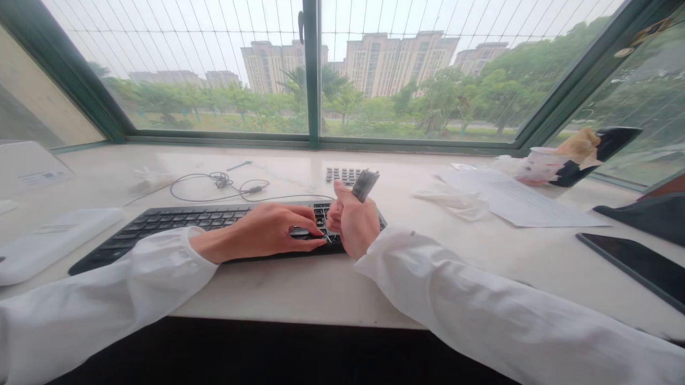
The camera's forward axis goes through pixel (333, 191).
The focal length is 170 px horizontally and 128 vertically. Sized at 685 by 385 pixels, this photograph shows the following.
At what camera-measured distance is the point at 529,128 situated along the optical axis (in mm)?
690

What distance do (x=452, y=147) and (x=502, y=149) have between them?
0.224 metres

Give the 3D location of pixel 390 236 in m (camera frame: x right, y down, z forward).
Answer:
(0.059, 0.062, 0.172)

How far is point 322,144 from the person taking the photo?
776 millimetres

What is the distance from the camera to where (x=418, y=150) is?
0.784 m

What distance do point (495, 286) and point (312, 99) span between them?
75.4 cm

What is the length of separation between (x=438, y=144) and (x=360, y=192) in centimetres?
78.6

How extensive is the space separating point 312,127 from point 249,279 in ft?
2.271

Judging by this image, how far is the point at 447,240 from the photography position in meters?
0.269

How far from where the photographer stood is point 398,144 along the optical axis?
2.552ft

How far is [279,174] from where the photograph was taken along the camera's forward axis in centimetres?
50.2

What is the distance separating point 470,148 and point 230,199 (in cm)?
100.8

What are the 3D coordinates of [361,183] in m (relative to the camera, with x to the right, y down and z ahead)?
(0.035, -0.013, 0.207)

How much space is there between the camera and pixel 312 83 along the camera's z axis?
0.579 metres

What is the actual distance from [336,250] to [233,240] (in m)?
0.136

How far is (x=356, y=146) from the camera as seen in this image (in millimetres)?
780

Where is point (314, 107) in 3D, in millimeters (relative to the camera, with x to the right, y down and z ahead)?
(-70, -414, 619)

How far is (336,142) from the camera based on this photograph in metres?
0.782
